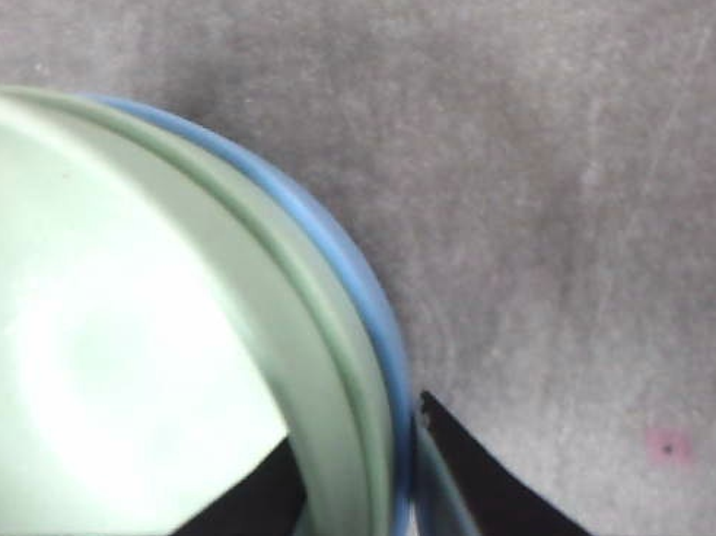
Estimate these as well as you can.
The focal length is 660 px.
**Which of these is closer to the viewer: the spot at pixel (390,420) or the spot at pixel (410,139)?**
the spot at pixel (390,420)

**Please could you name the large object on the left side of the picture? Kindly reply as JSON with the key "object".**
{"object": "stack of bowls"}

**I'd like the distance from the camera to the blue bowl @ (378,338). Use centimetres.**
12.2 centimetres

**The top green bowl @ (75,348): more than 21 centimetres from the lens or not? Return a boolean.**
false

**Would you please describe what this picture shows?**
A stack of pale green and blue bowls sits on a worn greyish surface, with dark gripper fingers at the bottom edge and a small pink mark at the lower right.

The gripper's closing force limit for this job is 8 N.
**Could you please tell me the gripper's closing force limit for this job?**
8 N

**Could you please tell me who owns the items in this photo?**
The photo can't tell me that.

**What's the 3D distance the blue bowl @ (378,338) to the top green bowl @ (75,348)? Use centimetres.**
8.2 centimetres

